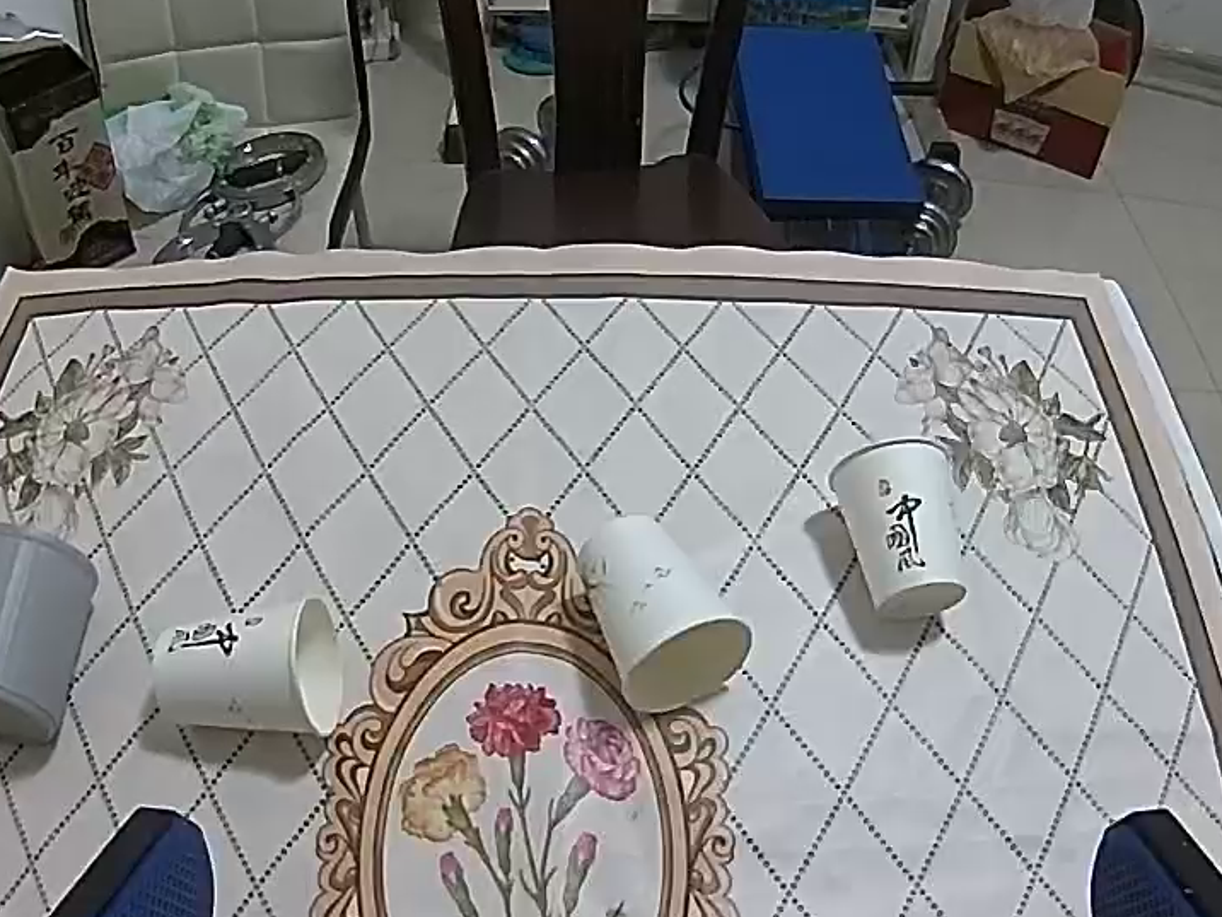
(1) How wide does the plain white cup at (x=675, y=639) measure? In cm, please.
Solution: 6.1
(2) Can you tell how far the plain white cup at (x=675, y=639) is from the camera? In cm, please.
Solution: 51.0
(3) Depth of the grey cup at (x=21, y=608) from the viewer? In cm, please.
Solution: 49.0
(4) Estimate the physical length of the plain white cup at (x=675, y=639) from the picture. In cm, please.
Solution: 10.2
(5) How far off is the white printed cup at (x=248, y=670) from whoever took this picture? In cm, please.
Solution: 49.0
